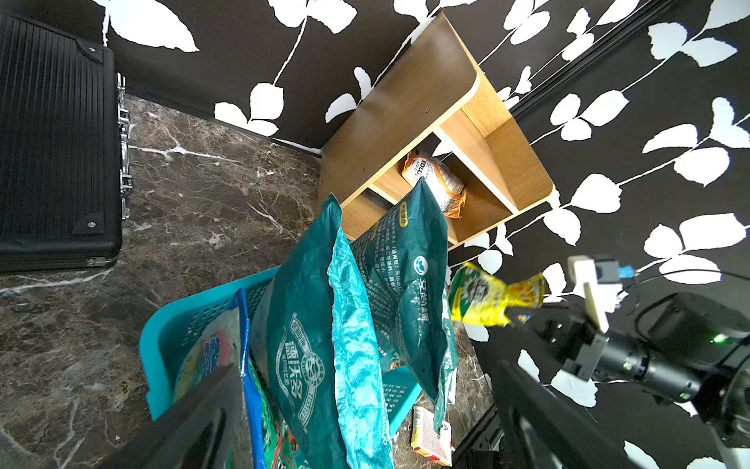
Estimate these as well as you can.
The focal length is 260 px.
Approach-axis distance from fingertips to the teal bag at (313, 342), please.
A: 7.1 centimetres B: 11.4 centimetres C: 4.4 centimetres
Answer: A
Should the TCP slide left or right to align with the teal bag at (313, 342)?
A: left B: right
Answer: A
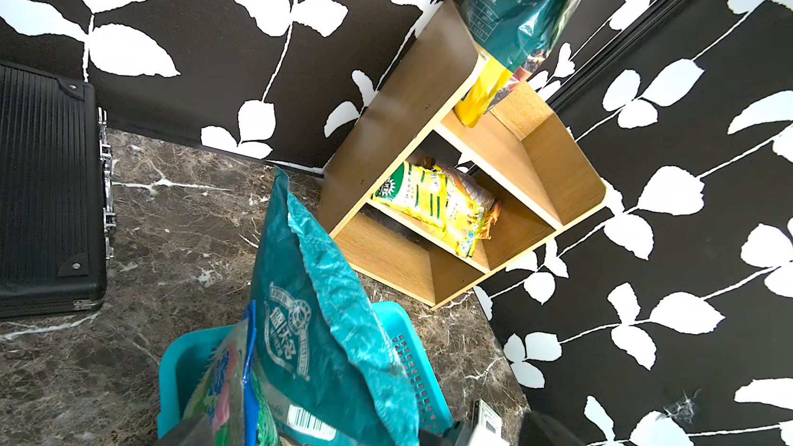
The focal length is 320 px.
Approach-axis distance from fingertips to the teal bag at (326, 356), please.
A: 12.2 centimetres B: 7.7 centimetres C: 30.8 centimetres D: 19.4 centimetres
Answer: B
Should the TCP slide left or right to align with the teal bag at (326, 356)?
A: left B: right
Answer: A
